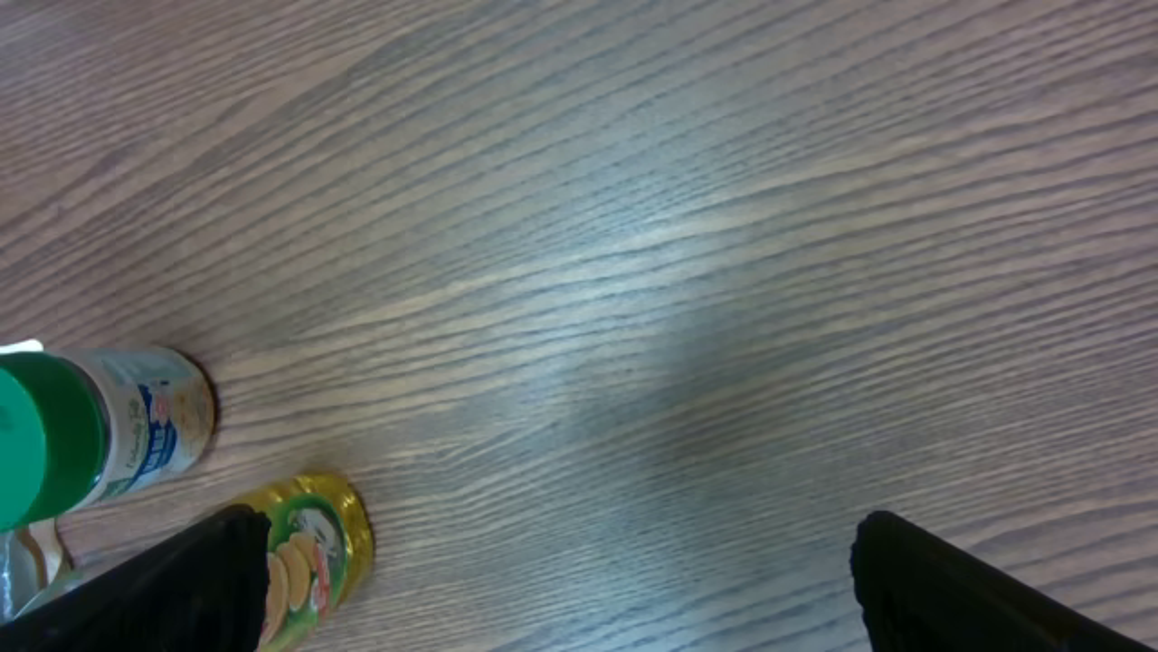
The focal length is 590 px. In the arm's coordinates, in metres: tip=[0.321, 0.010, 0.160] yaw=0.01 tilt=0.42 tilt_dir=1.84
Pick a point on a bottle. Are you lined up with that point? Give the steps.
Bottle: at (105, 410)
Going straight down, the gripper lands at: (618, 393)
Gap right in the picture: about -0.199 m
Gap up in the picture: about -0.004 m
Picture right, in the arm's axes = (cos(yaw), sin(yaw)) = (cos(0.01), sin(0.01)) = (1.000, 0.010)
Picture up, in the arm's axes = (-sin(yaw), cos(yaw)) = (-0.010, 1.000)
Move = gap right * picture right + gap up * picture up = -0.199 * (1.000, 0.010) + (-0.004) * (-0.010, 1.000) = (-0.199, -0.006) m
New position = tip + move = (0.321, 0.010) + (-0.199, -0.006) = (0.122, 0.004) m
Length of the move = sqrt((-0.199)^2 + (-0.006)^2) = 0.199 m
Lined up (within 0.02 m)? 0.199 >= 0.02, so no
